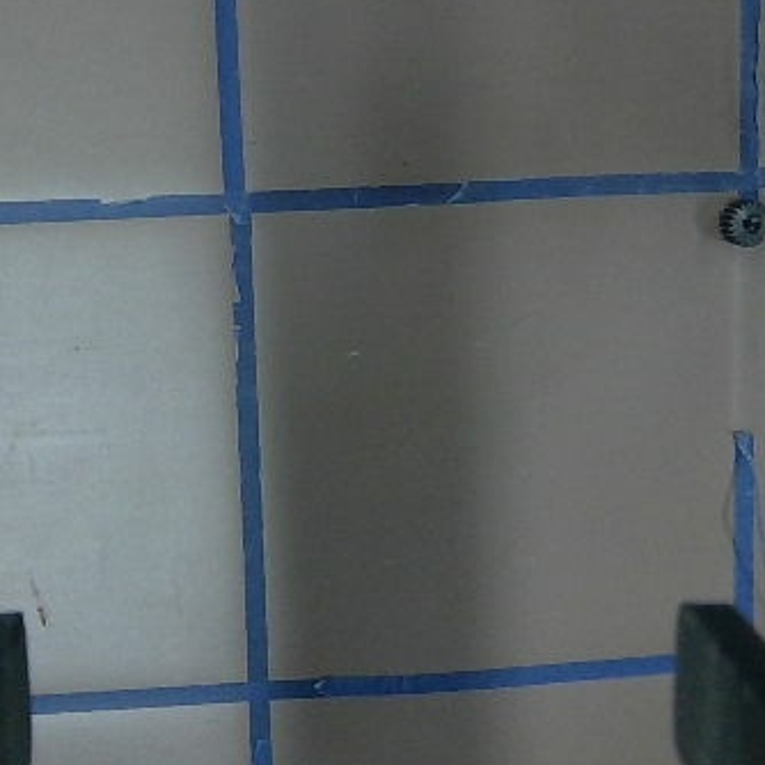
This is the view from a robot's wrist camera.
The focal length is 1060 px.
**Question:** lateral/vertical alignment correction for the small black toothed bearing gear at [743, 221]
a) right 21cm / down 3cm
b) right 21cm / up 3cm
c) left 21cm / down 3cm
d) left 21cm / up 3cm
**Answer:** b)

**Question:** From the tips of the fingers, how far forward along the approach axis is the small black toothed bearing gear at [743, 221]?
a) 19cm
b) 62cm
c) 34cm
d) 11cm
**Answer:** c)

